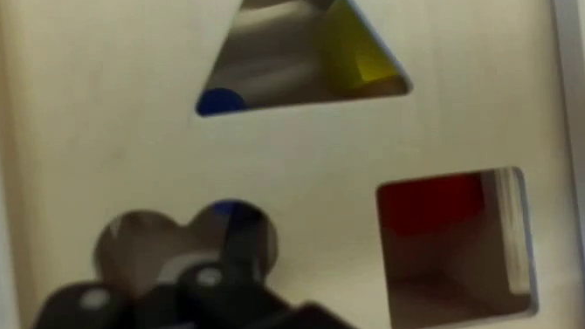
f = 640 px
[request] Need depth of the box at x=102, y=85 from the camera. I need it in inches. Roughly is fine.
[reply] Approx. 6 inches.
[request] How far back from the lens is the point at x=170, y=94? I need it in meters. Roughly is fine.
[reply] Approx. 0.14 meters.
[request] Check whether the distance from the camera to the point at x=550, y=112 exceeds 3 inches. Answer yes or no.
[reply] Yes.
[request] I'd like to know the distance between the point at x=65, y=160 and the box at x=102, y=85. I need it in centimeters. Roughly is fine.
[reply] Approx. 2 centimeters.
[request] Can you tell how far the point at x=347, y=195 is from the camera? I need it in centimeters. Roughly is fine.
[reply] Approx. 15 centimeters.
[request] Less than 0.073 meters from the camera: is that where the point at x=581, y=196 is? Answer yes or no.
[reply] No.
